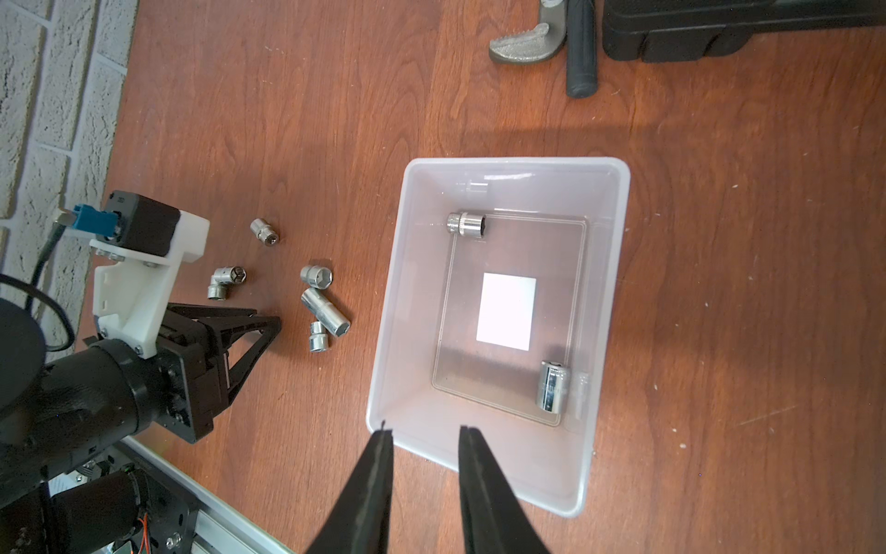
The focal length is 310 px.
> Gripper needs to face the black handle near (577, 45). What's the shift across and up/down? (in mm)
96 right, then 122 up
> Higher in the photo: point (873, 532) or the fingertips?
the fingertips
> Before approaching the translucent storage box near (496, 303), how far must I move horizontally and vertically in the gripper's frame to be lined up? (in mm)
46 right, then 27 down
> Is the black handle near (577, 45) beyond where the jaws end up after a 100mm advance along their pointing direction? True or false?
true
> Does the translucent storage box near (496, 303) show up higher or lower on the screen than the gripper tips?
higher
